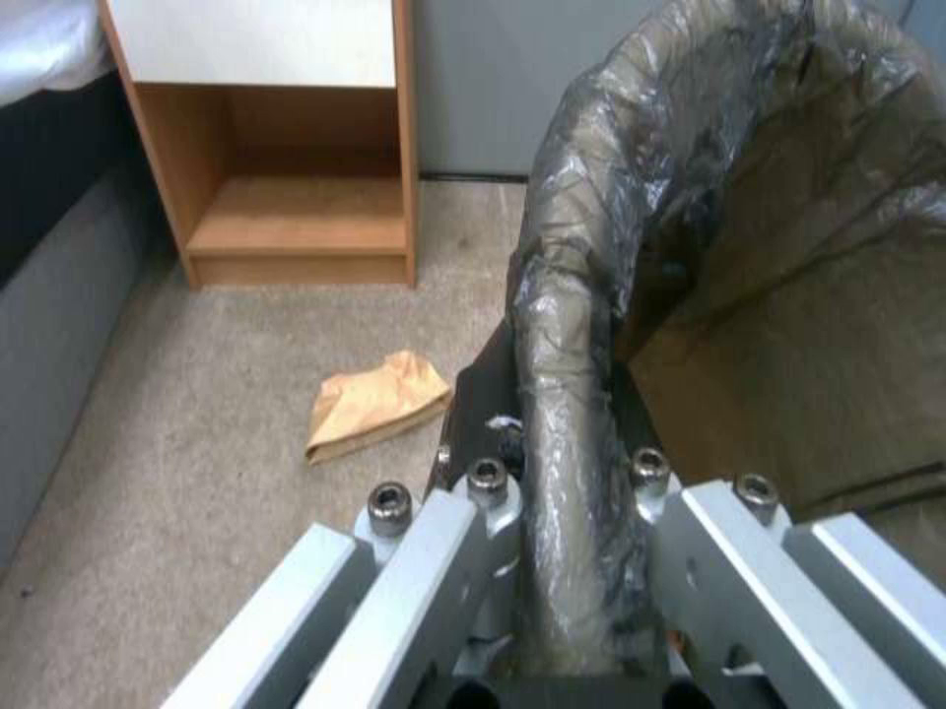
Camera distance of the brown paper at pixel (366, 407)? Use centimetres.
Roughly 63.4 cm from the viewpoint.

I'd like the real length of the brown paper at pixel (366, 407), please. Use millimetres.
Maybe 178 mm.

